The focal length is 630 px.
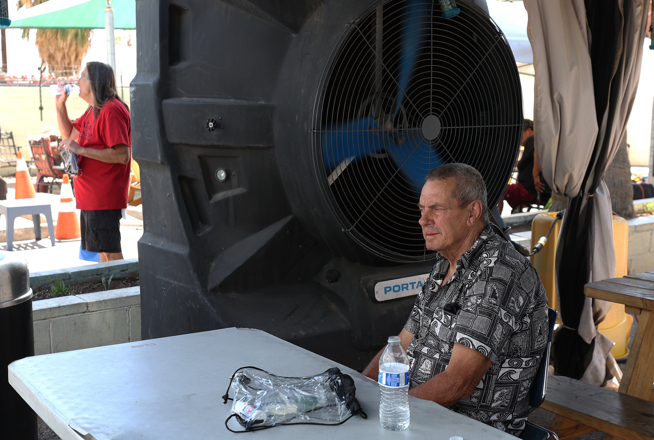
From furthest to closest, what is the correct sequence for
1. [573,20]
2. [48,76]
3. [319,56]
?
1. [48,76]
2. [573,20]
3. [319,56]

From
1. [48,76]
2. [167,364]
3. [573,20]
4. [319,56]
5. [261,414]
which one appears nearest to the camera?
[261,414]

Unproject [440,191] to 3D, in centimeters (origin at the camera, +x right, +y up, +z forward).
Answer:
(40, 10, 222)

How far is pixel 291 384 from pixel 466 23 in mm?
2330

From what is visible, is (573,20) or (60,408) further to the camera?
(573,20)

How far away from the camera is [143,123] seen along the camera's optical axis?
325 cm

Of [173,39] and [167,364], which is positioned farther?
[173,39]

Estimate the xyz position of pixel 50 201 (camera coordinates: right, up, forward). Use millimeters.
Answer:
(-3351, 227, 7656)

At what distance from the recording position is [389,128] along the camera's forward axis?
3.07 meters

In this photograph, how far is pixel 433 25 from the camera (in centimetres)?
326

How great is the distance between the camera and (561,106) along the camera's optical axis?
3.60 m

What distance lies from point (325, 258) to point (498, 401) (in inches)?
55.4

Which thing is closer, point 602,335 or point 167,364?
point 167,364

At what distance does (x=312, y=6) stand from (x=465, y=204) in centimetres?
136

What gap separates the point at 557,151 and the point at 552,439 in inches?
76.4

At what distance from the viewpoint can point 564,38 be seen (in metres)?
3.54

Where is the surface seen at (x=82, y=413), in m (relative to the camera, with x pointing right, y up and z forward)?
(-0.64, -0.50, 1.65)

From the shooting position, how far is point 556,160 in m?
3.70

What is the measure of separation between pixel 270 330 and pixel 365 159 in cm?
97

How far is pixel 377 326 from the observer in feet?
10.7

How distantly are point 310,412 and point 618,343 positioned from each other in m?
3.53

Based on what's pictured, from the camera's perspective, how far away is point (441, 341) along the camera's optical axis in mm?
2135

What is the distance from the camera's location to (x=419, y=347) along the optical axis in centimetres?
226
